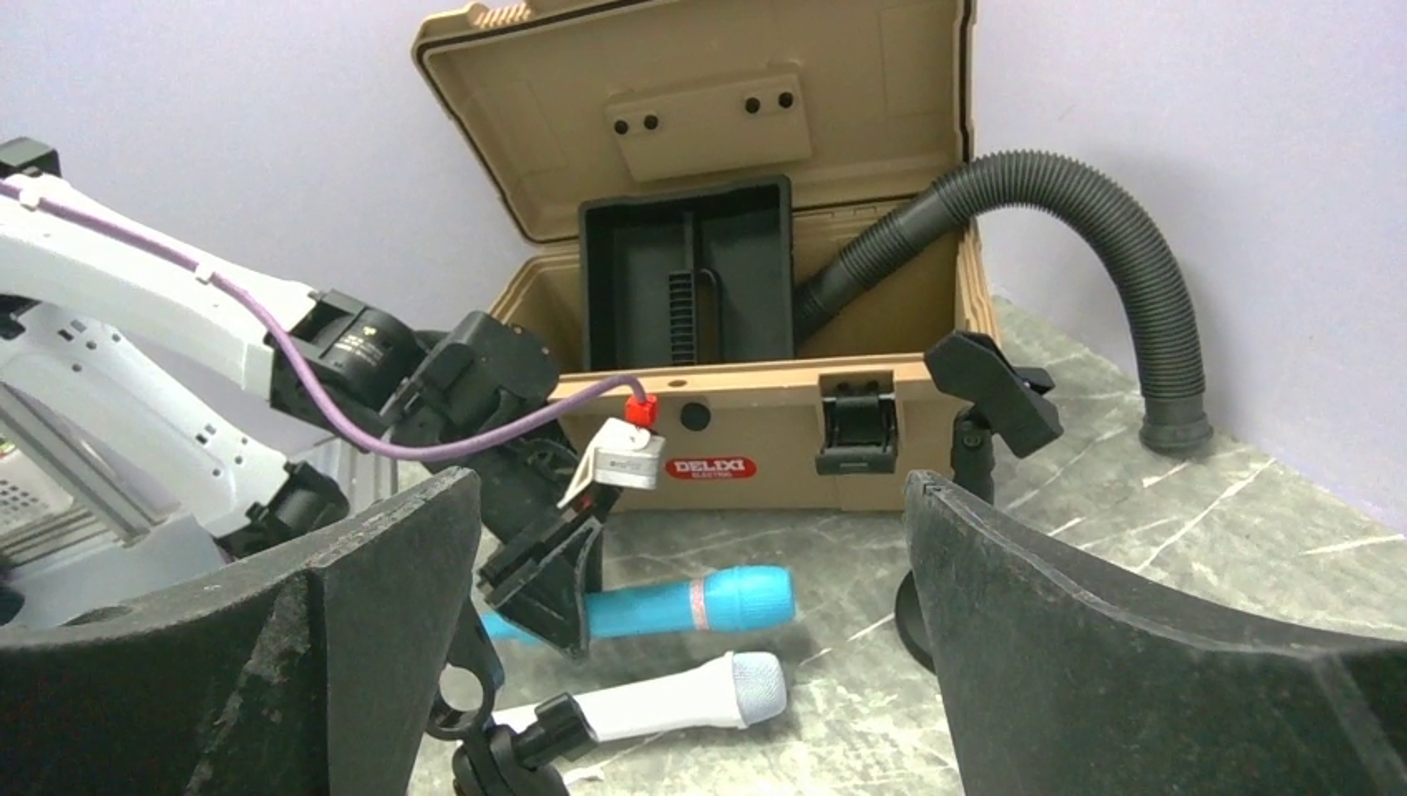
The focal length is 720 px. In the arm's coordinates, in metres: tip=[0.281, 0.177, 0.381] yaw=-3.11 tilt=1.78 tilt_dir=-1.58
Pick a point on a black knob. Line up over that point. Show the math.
Black knob: pixel (559, 737)
Where the gripper would land: below the picture
Gap right in the picture ≈ -0.050 m
Gap up in the picture ≈ -0.012 m, after correcting for the viewing angle (in raw pixels, the point is above the landing spot)
Picture right, in the arm's axes = (cos(yaw), sin(yaw)) = (cos(-3.11), sin(-3.11)) = (-1.000, -0.032)
Picture up, in the arm's axes = (-sin(yaw), cos(yaw)) = (0.032, -1.000)
Move = gap right × picture right + gap up × picture up = -0.050 × (-1.000, -0.032) + (-0.012) × (0.032, -1.000) = (0.050, 0.014) m
Target = tip + move = (0.281, 0.177) + (0.050, 0.014) = (0.331, 0.191) m
Distance to move = √(0.050² + 0.014²) = 0.052 m
Lined up before the move (within 0.02 m)? 0.052 ≥ 0.02, so no
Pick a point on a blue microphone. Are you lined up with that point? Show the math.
Blue microphone: pixel (740, 601)
Where the gripper would land: below the picture
Gap right in the picture ≈ -0.040 m
Gap up in the picture ≈ 0.198 m
Picture right, in the arm's axes = (cos(yaw), sin(yaw)) = (cos(-3.11), sin(-3.11)) = (-1.000, -0.032)
Picture up, in the arm's axes = (-sin(yaw), cos(yaw)) = (0.032, -1.000)
Move = gap right × picture right + gap up × picture up = -0.040 × (-1.000, -0.032) + 0.198 × (0.032, -1.000) = (0.046, -0.197) m
Target = tip + move = (0.281, 0.177) + (0.046, -0.197) = (0.327, -0.020) m
Distance to move = √(0.046² + (-0.197)²) = 0.202 m
Lined up (within 0.02 m)? 0.202 ≥ 0.02, so no
